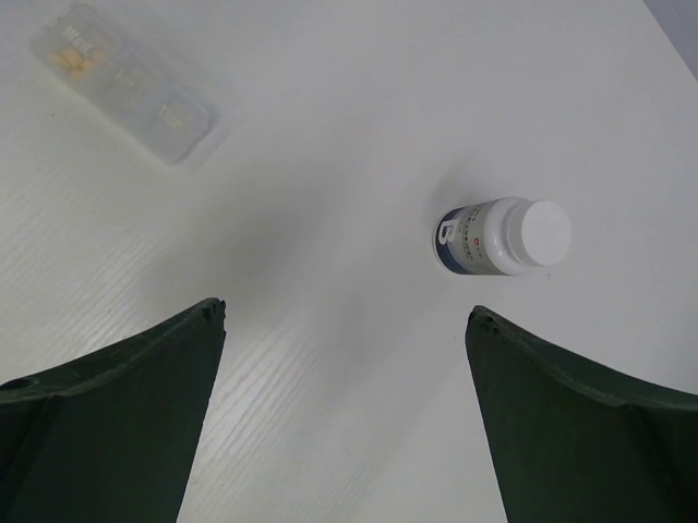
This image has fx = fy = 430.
Please give distance of the point at (433, 194) from the point at (646, 135).
(A) 0.25 meters (B) 0.16 meters
Answer: (A)
Please give distance of the point at (96, 405) from the point at (290, 445).
(A) 0.12 meters (B) 0.22 meters (C) 0.42 meters (D) 0.78 meters
Answer: (B)
Please give distance of the point at (286, 413) from the point at (115, 40).
(A) 0.71 meters (B) 0.15 meters (C) 0.42 meters (D) 0.25 meters
Answer: (D)
Can you tell how far the point at (49, 371) is from the camera?
(A) 0.02 meters (B) 0.09 meters (C) 0.17 meters (D) 0.04 meters
Answer: (B)
What is the distance between the camera and the point at (96, 405)?
(A) 0.16 meters (B) 0.08 meters
Answer: (B)
Depth estimate for the point at (115, 40), please.
(A) 0.43 meters (B) 0.24 meters
Answer: (B)
